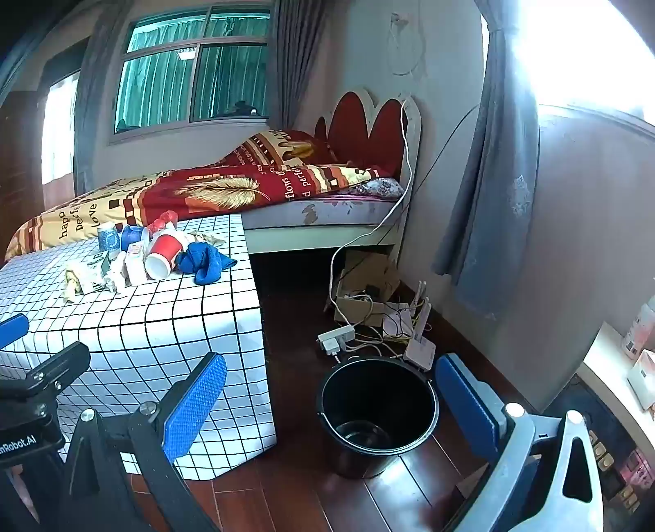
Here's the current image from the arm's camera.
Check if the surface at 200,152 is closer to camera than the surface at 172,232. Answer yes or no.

no

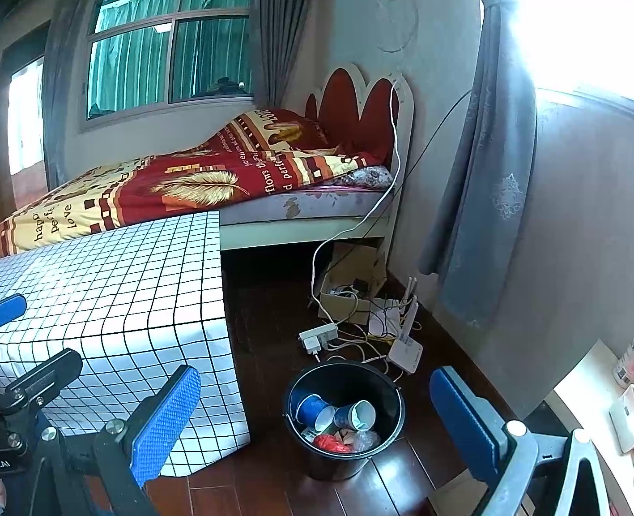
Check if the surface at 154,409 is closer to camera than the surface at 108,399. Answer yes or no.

yes

